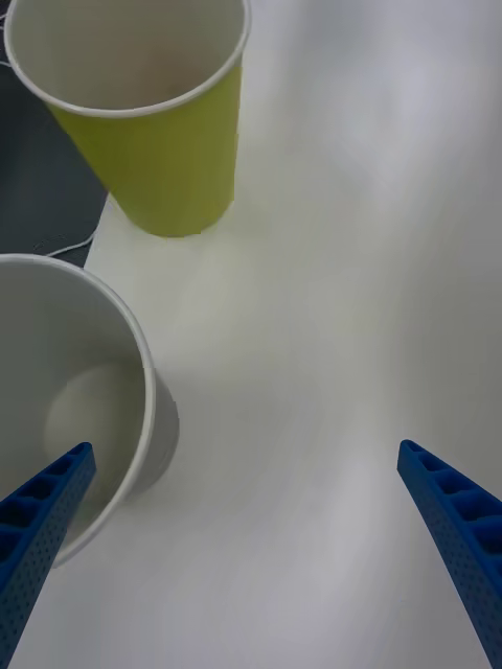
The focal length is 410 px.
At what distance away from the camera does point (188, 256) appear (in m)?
0.543

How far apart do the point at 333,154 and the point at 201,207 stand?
8.98 inches

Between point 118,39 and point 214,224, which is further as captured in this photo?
point 214,224

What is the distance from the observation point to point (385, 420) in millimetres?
477

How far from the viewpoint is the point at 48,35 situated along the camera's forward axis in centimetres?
38.4

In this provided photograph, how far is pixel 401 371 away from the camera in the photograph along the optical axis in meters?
0.495

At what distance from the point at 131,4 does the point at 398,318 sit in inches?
17.74

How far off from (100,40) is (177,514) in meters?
0.513

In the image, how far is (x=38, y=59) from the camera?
14.59 inches

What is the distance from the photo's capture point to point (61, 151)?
141.7 centimetres

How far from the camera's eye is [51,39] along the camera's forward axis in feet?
1.272

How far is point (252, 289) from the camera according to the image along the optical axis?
0.528 meters

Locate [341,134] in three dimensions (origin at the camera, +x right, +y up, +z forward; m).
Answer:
(0.135, 0.297, 0.599)

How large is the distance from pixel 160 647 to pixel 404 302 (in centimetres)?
47.2

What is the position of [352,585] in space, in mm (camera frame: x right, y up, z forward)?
(108, -261, 427)

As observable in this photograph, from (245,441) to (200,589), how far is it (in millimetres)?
158

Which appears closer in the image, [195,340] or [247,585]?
[247,585]

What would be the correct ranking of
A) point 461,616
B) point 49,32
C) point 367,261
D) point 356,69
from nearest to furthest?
point 49,32, point 461,616, point 367,261, point 356,69

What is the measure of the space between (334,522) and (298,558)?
0.054 metres

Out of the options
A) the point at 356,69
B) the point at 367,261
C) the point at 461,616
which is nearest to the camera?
the point at 461,616

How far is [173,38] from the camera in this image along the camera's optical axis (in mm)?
441

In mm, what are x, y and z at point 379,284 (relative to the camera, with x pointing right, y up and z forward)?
(167, 67, 528)
